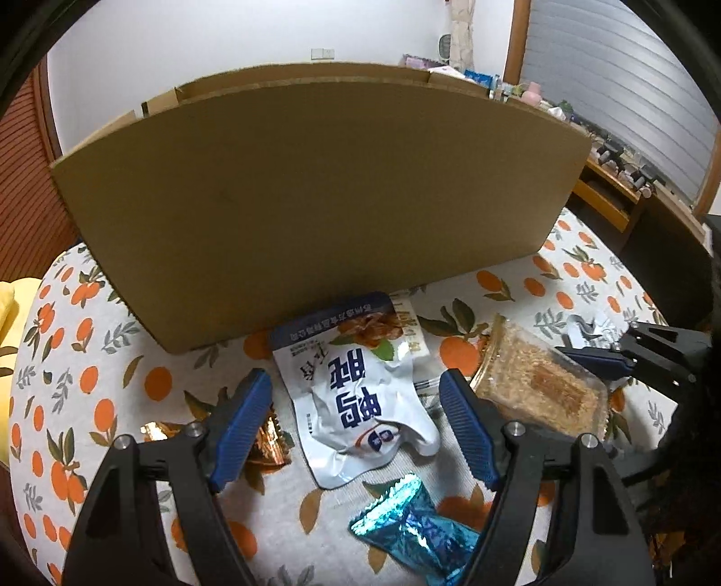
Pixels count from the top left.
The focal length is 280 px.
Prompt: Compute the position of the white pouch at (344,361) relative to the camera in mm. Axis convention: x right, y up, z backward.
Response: (-7, -28, -123)

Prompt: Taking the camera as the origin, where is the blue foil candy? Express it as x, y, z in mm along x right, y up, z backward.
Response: (17, -88, -81)

